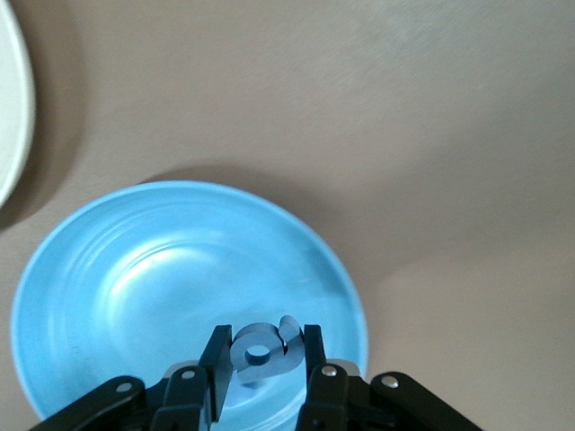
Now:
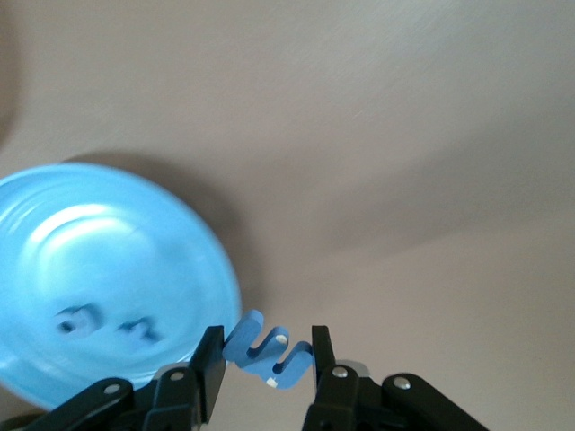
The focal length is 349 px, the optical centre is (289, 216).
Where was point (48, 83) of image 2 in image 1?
[120, 94]
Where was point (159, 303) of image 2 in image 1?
hidden
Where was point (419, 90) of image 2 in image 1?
[554, 48]
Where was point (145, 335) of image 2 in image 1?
[242, 382]
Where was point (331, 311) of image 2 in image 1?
[461, 329]
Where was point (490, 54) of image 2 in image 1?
out of view
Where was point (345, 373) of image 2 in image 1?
on the gripper
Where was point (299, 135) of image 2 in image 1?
[413, 120]
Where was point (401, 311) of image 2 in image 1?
[547, 320]
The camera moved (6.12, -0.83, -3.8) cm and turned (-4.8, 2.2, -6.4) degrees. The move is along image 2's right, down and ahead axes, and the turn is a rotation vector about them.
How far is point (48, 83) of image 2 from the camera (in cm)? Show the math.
In image 1: (120, 94)
Lens distortion: small
Corrected for the turn = (120, 94) rotated by (4.8, -2.2, 6.4) degrees = (114, 37)
Shift in x = 114 - 48 = 66 px
Pixels from centre = 114 - 289 = -175 px
Depth = (focal length * move right - pixels from centre * move ahead) / shift = (349 * 6.12 - (-175) * (-3.8)) / 66 = (2135.88 - 665) / 66 = 1470.88 / 66 = 22.3 cm
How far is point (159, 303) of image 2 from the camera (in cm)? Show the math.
In image 1: hidden, so can't triangulate
Estimated depth ≈ 25.9 cm
